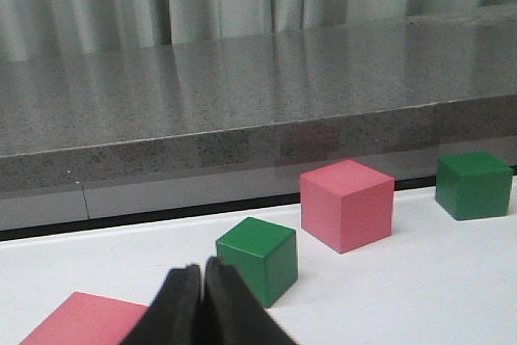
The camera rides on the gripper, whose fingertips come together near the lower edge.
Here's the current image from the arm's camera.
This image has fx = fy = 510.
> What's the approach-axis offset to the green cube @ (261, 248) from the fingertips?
approx. 258mm
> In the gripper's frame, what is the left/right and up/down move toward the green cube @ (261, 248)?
51mm right / 116mm down
